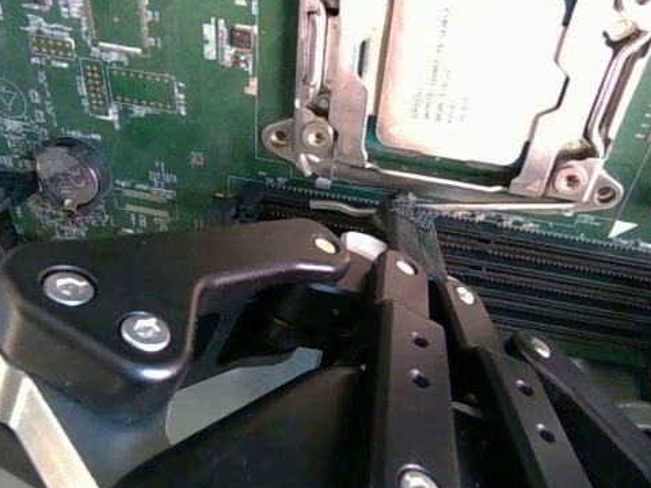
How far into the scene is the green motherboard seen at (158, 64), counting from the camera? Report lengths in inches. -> Somewhere near 6.0 inches.
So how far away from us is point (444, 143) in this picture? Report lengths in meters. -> Estimated at 0.139 meters.
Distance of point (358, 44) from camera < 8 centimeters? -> No
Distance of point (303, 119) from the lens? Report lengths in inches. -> Maybe 5.8 inches.
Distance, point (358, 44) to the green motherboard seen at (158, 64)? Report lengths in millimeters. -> Straight line: 58 millimeters.
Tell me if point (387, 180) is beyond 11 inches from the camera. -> No
